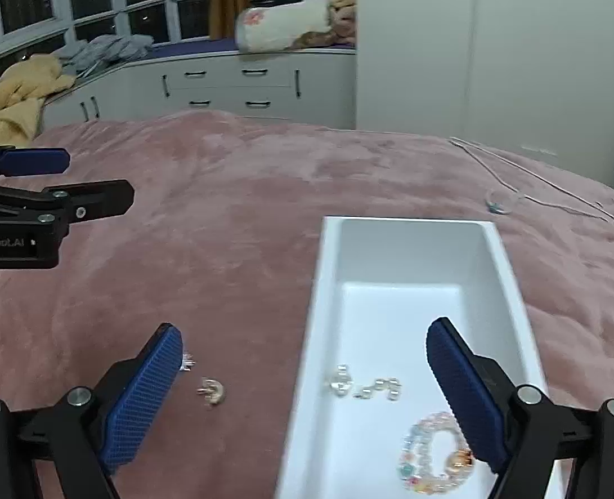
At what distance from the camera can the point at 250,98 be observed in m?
1.60

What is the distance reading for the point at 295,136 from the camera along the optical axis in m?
0.70

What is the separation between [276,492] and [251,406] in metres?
0.09

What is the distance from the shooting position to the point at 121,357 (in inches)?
12.72

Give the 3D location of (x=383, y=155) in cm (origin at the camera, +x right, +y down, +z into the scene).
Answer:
(14.4, -17.5, 62.2)

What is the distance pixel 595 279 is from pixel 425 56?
0.92 metres

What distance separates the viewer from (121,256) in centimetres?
43.1

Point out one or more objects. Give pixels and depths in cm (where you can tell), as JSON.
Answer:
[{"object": "coloured bead bracelet", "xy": [435, 454]}, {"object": "pink blanket", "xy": [222, 248], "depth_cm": 45.1}, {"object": "white box", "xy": [412, 228], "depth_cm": 35.5}, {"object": "blue pendant", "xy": [497, 203], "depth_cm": 49.0}]

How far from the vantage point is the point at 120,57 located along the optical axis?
1.60 metres

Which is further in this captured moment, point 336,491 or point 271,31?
point 271,31

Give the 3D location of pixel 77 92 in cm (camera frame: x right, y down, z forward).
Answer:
(-122.2, -80.9, 139.4)

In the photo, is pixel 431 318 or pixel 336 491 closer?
pixel 336 491

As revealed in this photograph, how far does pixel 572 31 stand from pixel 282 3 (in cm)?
122.1

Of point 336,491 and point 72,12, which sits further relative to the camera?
point 72,12

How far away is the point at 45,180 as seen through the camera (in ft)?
2.12

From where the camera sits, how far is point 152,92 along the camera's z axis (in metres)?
1.71

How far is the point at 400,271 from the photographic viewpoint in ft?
1.30

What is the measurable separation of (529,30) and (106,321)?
1350 mm
